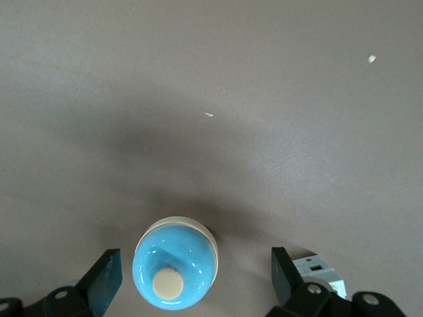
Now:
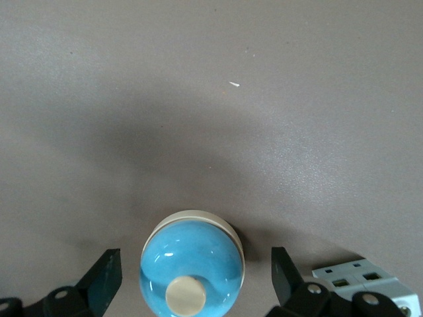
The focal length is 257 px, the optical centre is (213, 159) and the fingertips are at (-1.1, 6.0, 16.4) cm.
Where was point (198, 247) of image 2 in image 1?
[179, 246]
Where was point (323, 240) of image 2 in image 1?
[282, 238]
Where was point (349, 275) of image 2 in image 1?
[300, 267]
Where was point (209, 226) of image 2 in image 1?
[189, 229]
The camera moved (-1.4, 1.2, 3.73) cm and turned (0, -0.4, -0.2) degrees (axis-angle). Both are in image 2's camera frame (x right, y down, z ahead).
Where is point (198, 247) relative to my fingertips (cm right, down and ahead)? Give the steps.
Match in image 1: (179, 246)
Lens distortion: small
With the camera's turn undone = (179, 246) rotated by (0, 0.4, 0.2) degrees = (181, 246)
Disparity in x = 181 - 198 = -17 px
Pixels from centre = 181 - 213 = -32 px
Depth = (focal length * move right - pixels from centre * move ahead) / disparity = (257 * (-1.4) - (-32) * 3.73) / (-17) = (-359.8 - (-119.36)) / (-17) = -240.44 / (-17) = 14.1 cm
Right of the camera = (x - centre x) * depth / focal length = (198 - 213) * 14.1 / 257 = -0.8 cm
Down from the camera = (y - centre y) * depth / focal length = (247 - 159) * 14.1 / 257 = 4.8 cm
From the fingertips = (right, down, depth) - fingertips = (-0.8, 4.8, 14.1) - (-1.1, 6.0, 16.4) = (0.3, -1.2, -2.3) cm
Between the fingers? maybe
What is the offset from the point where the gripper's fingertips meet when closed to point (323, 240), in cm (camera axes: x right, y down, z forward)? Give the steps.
Match in image 1: (282, 238)
Lens distortion: small
With the camera's turn undone = (282, 238) rotated by (0, 0.4, 0.2) degrees = (284, 238)
Disparity in x = 284 - 323 = -39 px
Pixels from centre = 284 - 213 = 71 px
Depth = (focal length * move right - pixels from centre * move ahead) / disparity = (257 * (-1.4) - 71 * 3.73) / (-39) = (-359.8 - 264.83) / (-39) = -624.63 / (-39) = 16.0 cm
Right of the camera ~ 7.0 cm
Down from the camera ~ 5.1 cm
From the fingertips = (right, down, depth) - fingertips = (7.0, 5.1, 16.0) - (-1.1, 6.0, 16.4) = (8.1, -0.9, -0.4) cm
Between the fingers? no
